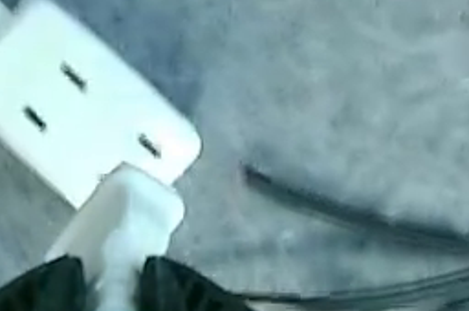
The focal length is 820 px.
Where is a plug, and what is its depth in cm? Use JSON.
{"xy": [46, 85], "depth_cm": 17.9}
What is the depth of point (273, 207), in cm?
20.8
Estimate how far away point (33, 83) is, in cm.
17.9
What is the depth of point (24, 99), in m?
0.179
